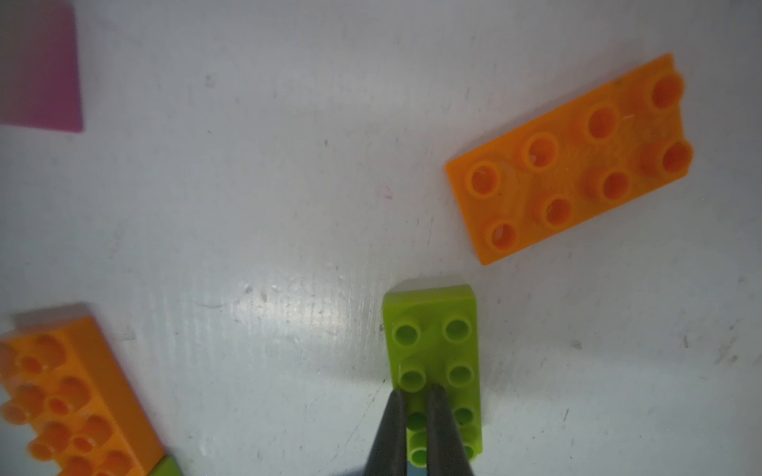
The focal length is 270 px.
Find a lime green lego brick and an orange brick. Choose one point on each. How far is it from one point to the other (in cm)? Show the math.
Lime green lego brick: pixel (430, 318), depth ≈ 9.0 cm
Orange brick: pixel (607, 147), depth ≈ 7.6 cm
Offset in the image plane ≈ 6.9 cm
Depth offset = 9.0 - 7.6 = 1.4 cm
Straight-line distance = √(offset in the image plane² + depth offset²) = √(6.9² + 1.4²) = 7.0 cm
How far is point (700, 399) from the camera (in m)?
0.108
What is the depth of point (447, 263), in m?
0.093
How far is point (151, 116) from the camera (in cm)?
8.0
